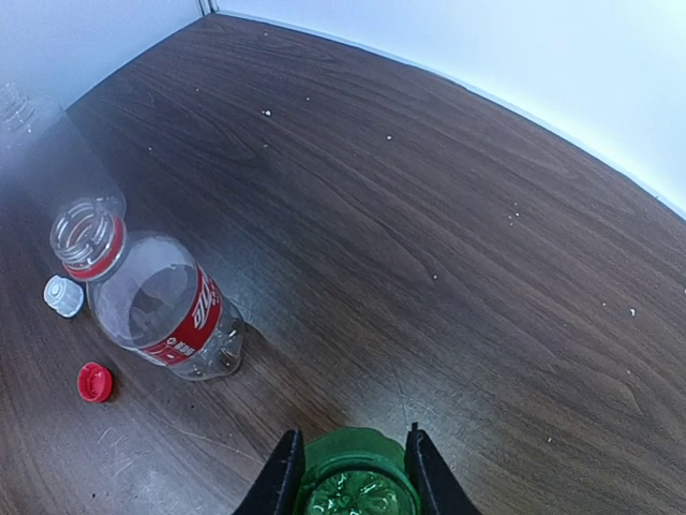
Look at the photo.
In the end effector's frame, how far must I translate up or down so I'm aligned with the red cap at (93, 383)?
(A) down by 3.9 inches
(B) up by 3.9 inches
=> A
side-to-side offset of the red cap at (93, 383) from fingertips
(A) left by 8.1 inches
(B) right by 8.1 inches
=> A
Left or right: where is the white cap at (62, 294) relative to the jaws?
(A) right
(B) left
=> B
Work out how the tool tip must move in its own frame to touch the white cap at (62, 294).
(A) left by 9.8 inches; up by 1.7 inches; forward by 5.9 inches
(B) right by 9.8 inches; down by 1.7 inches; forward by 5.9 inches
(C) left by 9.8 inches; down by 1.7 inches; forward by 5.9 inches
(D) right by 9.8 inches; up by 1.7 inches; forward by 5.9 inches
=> C
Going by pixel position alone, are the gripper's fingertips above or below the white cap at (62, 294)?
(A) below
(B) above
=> A
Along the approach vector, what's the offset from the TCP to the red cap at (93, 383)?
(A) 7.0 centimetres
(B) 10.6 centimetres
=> B
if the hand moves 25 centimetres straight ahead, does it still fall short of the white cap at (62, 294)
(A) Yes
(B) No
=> B
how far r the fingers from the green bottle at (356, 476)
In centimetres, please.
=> 0.9 centimetres
